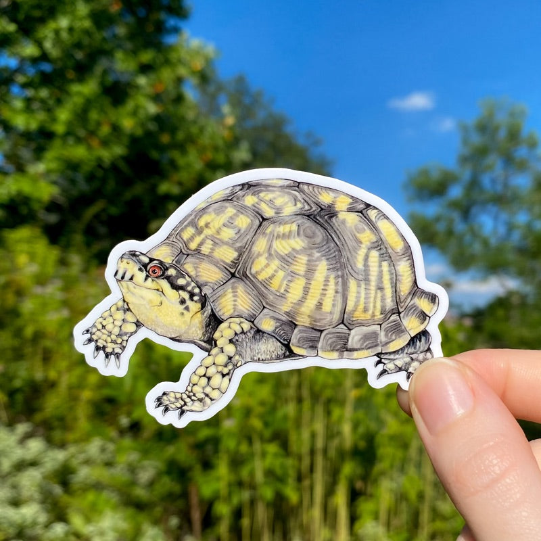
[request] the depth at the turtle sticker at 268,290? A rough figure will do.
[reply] Roughly 15 cm.
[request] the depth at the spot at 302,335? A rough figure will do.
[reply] Roughly 15 cm.
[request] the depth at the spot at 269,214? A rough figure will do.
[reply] Roughly 15 cm.
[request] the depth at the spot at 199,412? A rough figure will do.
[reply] Roughly 15 cm.
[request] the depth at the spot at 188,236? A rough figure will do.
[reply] Roughly 15 cm.
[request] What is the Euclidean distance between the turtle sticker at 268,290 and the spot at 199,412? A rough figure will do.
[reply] I'd say 3 cm.
